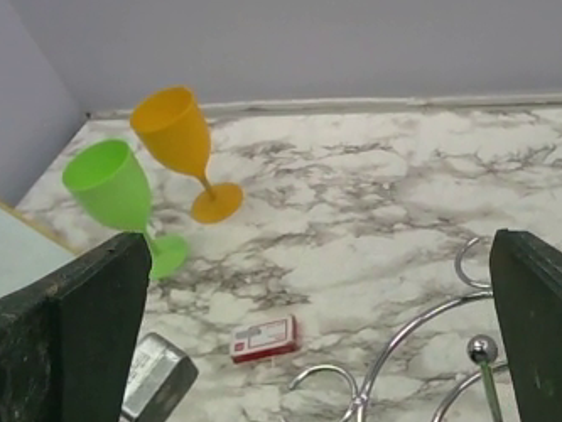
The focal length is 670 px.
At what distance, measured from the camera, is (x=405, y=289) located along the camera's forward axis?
706 mm

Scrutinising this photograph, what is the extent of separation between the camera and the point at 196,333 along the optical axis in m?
0.76

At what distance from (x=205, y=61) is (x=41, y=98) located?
0.32 metres

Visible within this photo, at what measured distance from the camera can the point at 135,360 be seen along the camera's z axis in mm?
334

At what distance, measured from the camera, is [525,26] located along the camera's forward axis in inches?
31.19

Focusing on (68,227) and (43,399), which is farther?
(68,227)

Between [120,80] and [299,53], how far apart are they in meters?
0.35

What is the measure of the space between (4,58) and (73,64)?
0.355ft

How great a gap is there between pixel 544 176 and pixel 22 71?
0.84m

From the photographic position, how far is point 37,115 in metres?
1.16

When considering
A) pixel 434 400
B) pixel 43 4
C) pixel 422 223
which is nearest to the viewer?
pixel 434 400

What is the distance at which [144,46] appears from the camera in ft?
3.47

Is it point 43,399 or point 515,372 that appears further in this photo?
point 515,372

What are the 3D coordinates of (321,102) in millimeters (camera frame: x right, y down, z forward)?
(62, -164, 993)

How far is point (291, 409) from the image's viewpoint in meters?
0.66

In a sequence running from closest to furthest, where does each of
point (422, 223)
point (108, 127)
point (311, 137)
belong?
point (422, 223) → point (311, 137) → point (108, 127)

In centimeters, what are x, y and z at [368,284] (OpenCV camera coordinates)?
(9.7, 7.9, 72.7)

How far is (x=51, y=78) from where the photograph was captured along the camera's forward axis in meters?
1.18

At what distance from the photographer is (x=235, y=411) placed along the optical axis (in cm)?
67.7

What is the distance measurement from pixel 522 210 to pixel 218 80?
536mm

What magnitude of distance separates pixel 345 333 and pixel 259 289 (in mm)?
129

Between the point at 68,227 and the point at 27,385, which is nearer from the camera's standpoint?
the point at 27,385

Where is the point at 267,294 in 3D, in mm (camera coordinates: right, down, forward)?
(-14, 93, 767)
